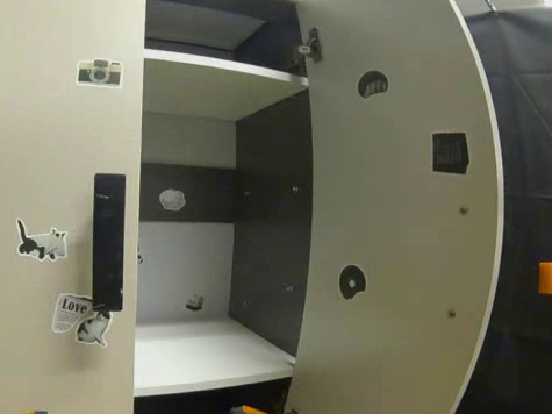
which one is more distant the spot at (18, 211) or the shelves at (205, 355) the shelves at (205, 355)
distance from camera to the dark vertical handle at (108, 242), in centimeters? roughly 31.1 centimeters
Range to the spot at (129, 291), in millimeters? roughly 350 millimeters
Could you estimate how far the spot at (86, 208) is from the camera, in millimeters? roughly 329 millimeters
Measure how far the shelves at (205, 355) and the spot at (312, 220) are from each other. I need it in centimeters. roughly 27.9 centimeters
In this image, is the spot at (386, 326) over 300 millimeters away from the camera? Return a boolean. true
